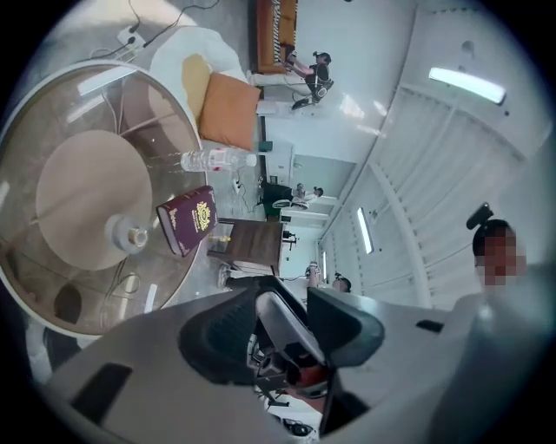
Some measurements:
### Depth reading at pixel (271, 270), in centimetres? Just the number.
155

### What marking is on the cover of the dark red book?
It has gold-coloured lettering or a design on its cover.

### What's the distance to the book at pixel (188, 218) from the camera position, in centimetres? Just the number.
35

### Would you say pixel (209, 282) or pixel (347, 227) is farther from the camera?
pixel (347, 227)

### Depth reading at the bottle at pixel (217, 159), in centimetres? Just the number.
32

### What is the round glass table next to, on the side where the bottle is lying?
A seat with an orange cushion

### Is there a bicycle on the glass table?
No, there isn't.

